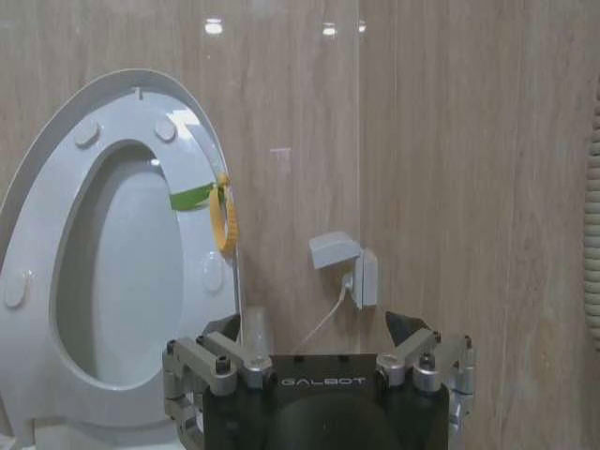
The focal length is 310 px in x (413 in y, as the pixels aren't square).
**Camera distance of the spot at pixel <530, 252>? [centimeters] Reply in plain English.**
The z-distance from the camera to the spot at pixel <530, 252> is 29.0 centimetres.

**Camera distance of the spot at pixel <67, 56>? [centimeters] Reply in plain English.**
The z-distance from the camera to the spot at pixel <67, 56> is 73.6 centimetres.

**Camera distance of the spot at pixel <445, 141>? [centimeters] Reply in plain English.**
The z-distance from the camera to the spot at pixel <445, 141> is 43.5 centimetres.

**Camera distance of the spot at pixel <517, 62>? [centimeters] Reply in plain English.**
The z-distance from the camera to the spot at pixel <517, 62> is 31.1 centimetres.

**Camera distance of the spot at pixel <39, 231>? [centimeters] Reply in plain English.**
The z-distance from the camera to the spot at pixel <39, 231> is 47.9 centimetres.

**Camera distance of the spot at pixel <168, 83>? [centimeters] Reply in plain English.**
The z-distance from the camera to the spot at pixel <168, 83> is 54.4 centimetres.

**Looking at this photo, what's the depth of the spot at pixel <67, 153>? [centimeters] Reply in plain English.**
The spot at pixel <67, 153> has a depth from the camera of 50.6 centimetres.

